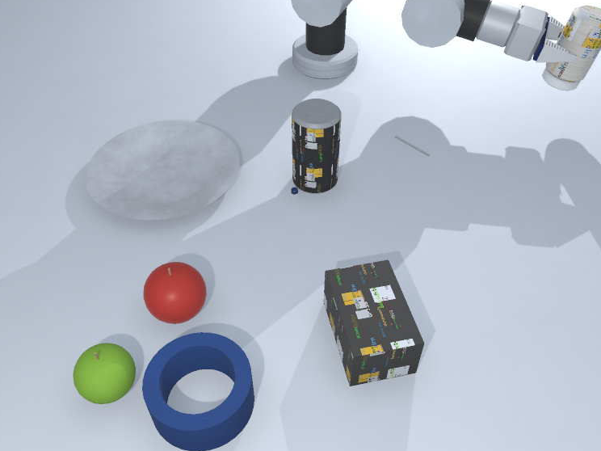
Input: The can seen at 316,145 — depth? I need it in inches. A rough figure will do. Answer in a sentence.
Output: The depth at the can seen at 316,145 is 30 in.
Input: The jar seen at 580,43 — depth? I need it in inches. A rough figure will do. Answer in a sentence.
Output: The depth at the jar seen at 580,43 is 33 in.
Input: The box seen at 371,322 — depth? I need it in inches. A rough figure will do. Answer in a sentence.
Output: The depth at the box seen at 371,322 is 24 in.
Input: Pixel 500,28 — depth? I need it in inches. A rough figure will do. Answer in a sentence.
Output: The depth at pixel 500,28 is 34 in.
